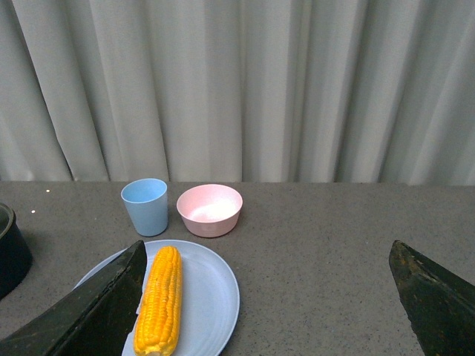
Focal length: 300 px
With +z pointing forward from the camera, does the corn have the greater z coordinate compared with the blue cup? no
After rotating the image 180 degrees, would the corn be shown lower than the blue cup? no
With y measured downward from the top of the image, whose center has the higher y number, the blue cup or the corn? the corn
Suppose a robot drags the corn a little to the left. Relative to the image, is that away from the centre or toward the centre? away from the centre
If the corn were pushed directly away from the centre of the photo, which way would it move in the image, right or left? left
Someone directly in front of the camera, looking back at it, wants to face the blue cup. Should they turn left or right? right
